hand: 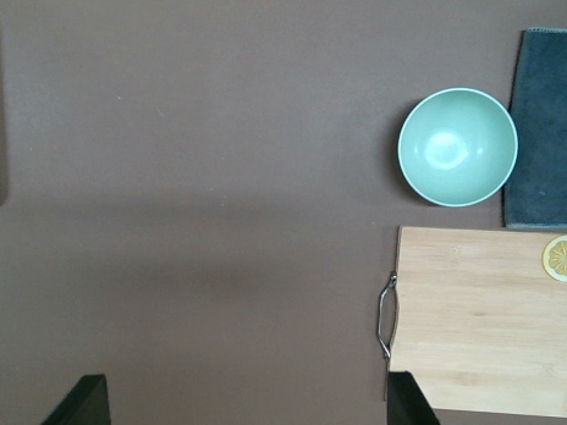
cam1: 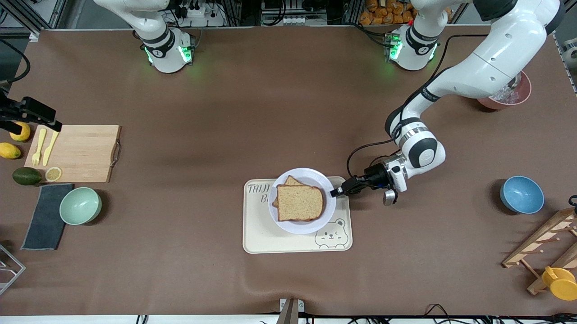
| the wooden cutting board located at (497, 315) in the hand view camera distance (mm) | 594 |
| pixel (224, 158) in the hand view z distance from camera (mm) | 596 |
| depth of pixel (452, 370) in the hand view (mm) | 604 |
